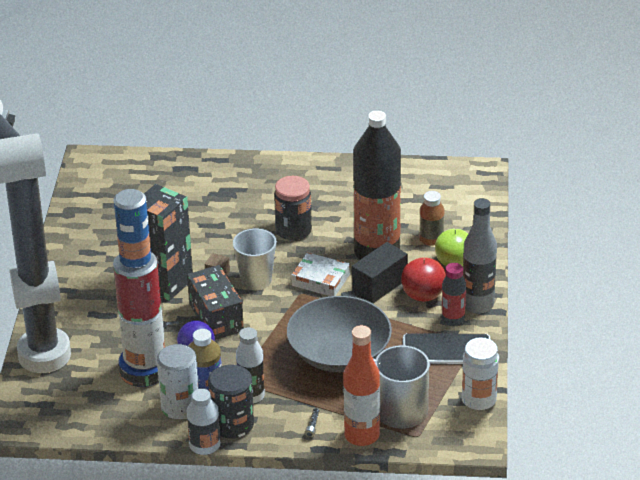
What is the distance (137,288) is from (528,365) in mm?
1659

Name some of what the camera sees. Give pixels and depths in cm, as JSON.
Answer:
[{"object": "box", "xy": [320, 274], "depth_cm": 373.0}]

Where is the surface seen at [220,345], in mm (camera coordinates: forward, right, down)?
(3623, -179, 189)

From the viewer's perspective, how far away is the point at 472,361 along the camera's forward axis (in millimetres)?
3413

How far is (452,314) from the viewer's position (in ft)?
11.94

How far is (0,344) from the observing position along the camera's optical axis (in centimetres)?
492.5

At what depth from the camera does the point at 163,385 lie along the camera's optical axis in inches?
135.12

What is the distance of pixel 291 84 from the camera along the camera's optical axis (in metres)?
5.78

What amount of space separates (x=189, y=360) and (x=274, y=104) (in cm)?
236.4

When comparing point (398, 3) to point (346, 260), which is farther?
point (398, 3)

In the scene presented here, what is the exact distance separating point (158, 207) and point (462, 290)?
1.852 ft

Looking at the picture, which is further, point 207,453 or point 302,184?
point 302,184

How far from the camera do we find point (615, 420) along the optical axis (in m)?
4.68

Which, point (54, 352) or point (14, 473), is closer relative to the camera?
point (54, 352)

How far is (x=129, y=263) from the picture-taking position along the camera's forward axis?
3.38m

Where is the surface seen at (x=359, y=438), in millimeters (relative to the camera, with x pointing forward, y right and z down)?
(3405, 67, 335)

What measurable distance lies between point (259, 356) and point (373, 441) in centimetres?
24.2

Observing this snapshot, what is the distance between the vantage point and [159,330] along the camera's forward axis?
3.49m
